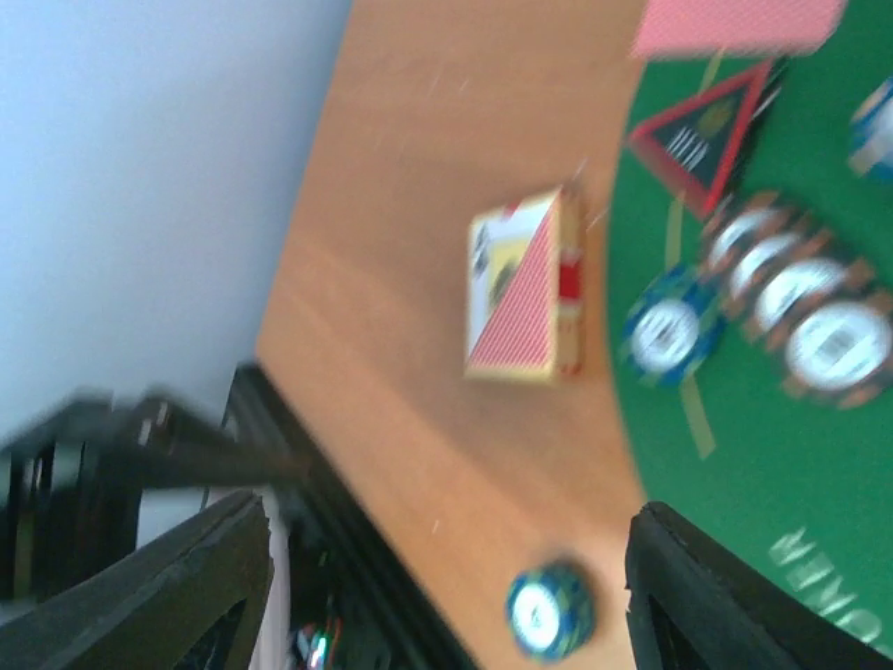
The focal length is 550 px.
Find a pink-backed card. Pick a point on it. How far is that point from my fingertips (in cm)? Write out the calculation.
Where the fingertips would meet: at (453, 527), depth ≈ 9.5 cm
Pink-backed card: at (677, 28), depth ≈ 25.1 cm
Ahead = object depth − fingertip depth = 25.1 − 9.5 = 15.6 cm
Right of the fingertips ≈ 10.6 cm
Down from the fingertips ≈ -17.6 cm
Straight-line distance = √(ahead² + right² + down²) = √(15.6² + 10.6² + (-17.6)²) = 25.8 cm
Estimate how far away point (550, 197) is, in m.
0.277
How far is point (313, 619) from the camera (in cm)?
41.4
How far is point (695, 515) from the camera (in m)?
0.225
